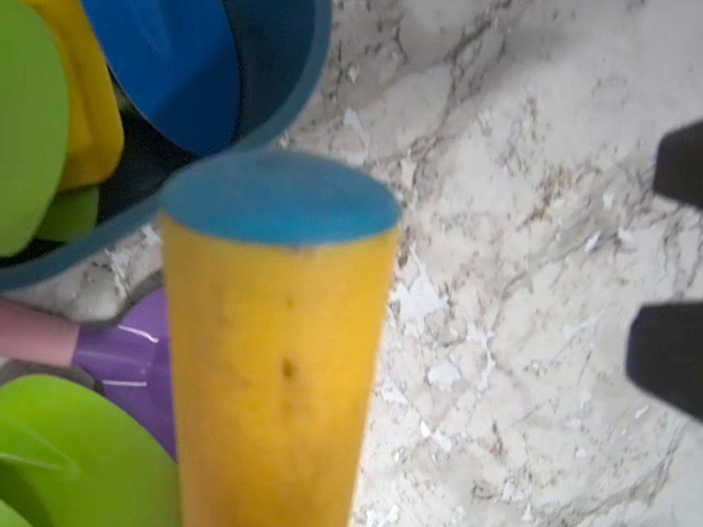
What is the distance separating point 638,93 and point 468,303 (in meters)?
0.142

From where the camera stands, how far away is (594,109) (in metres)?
0.298

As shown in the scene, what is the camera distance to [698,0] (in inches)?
12.87

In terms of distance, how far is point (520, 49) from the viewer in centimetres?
28.2

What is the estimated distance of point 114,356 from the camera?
0.629ft

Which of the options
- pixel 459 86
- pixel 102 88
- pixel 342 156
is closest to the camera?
pixel 102 88

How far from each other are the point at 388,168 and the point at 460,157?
0.037 metres

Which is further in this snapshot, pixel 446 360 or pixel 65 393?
pixel 446 360

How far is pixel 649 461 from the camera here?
30.2 centimetres

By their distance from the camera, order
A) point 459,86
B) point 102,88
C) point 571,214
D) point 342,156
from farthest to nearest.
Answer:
point 571,214 → point 459,86 → point 342,156 → point 102,88

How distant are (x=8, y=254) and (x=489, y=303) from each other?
21.1 centimetres

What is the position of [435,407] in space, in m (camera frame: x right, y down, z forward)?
(0.037, 0.064, 0.255)

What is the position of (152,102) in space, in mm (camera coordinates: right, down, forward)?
(-74, -55, 186)

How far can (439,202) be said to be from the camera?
260 mm

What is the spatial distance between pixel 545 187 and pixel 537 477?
5.28 inches

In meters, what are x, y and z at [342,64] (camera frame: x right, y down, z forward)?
(-0.006, -0.083, 0.244)

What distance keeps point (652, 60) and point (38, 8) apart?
299mm

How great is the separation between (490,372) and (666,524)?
0.131 meters

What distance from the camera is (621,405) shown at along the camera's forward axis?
11.68 inches

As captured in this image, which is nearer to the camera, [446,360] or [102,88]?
[102,88]

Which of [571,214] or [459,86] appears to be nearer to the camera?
[459,86]

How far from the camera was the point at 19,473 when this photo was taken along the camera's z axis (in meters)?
0.175

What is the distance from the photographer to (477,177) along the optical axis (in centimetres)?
26.9
